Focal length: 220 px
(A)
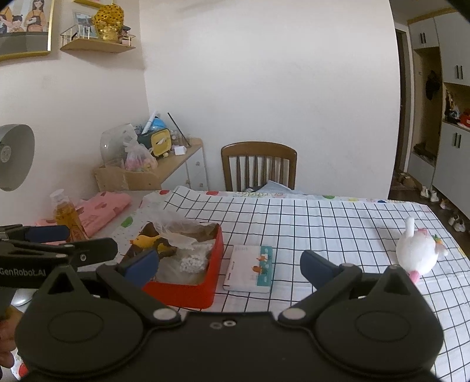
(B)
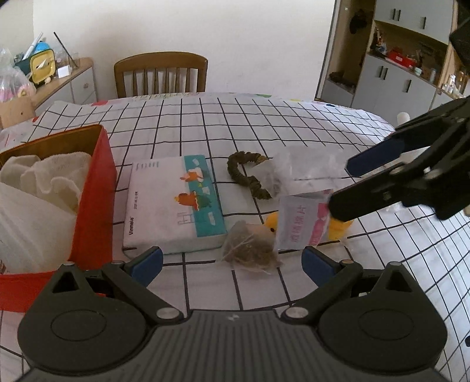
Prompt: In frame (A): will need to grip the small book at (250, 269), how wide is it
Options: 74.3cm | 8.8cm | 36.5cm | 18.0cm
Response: 8.8cm

